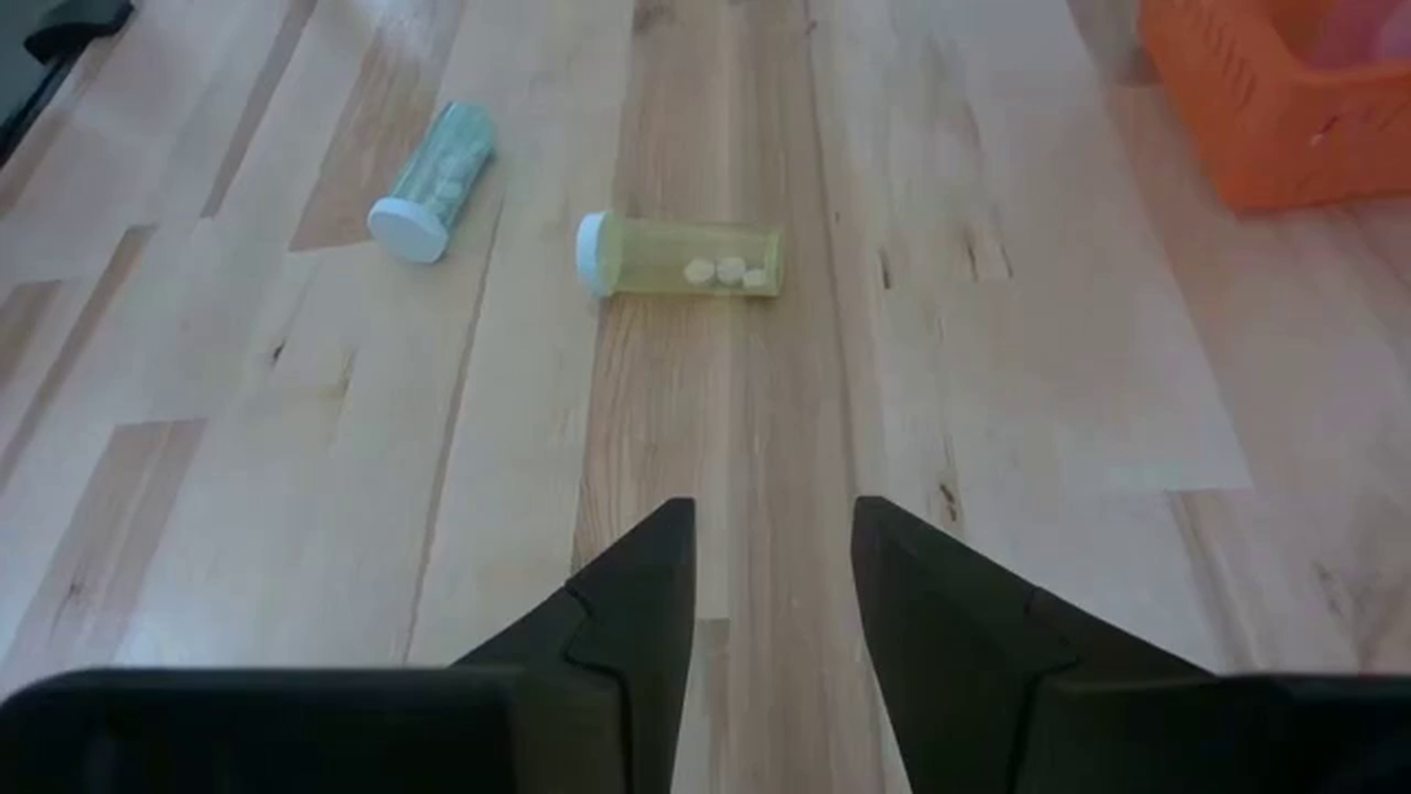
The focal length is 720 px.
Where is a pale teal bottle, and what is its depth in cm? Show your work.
Location: (431, 181)
Edges: (407, 160), (465, 200)
Span in the image = sqrt((465 - 407)^2 + (200 - 160)^2) = 70 px
True span ≈ 2.7 cm
Depth = focal length * true span / span in the image = 720 * 2.7 / 70 = 27.8 cm
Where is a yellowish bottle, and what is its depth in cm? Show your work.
Location: (677, 252)
Edges: (578, 255), (781, 255)
Span in the image = 781 - 578 = 203 px
True span ≈ 6.4 cm
Depth = focal length * true span / span in the image = 720 * 6.4 / 203 = 22.7 cm
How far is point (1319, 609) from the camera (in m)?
0.160
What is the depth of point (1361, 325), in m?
0.190
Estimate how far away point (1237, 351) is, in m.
0.193
